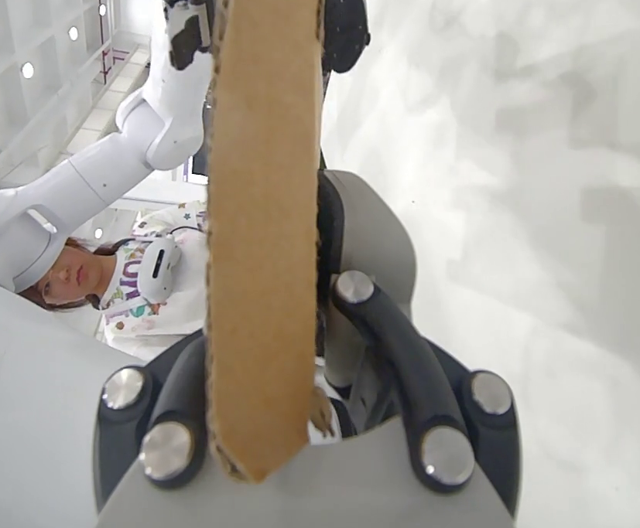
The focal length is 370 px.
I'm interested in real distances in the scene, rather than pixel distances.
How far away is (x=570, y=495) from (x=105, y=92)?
23.527 feet

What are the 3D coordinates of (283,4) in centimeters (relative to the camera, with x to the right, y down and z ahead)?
(-0.8, -5.3, 6.7)

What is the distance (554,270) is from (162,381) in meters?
0.210

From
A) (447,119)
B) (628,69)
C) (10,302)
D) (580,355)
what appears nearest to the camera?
(628,69)

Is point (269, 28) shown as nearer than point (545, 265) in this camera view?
Yes

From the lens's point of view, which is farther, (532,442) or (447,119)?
(447,119)

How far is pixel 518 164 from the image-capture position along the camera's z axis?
22.8 cm

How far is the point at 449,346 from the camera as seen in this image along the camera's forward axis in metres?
0.312

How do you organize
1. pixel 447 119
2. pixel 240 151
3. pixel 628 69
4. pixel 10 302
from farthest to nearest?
pixel 10 302, pixel 447 119, pixel 628 69, pixel 240 151

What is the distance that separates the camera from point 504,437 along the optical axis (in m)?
0.071

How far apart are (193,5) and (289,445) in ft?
0.819

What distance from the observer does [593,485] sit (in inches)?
7.48

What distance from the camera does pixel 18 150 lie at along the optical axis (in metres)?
4.734

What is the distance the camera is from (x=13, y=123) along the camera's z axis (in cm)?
455.9

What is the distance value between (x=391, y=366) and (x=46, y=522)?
0.450 meters

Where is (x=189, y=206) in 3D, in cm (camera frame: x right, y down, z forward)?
(-36.6, -16.3, 101.0)

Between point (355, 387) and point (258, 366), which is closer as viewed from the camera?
point (258, 366)

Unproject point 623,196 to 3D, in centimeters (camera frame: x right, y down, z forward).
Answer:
(14.5, -3.1, 16.5)

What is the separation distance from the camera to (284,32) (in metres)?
0.067

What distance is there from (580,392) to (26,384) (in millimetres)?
463

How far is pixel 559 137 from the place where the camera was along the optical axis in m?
0.195

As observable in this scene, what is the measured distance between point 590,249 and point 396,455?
17.7cm

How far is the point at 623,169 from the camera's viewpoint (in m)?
0.163
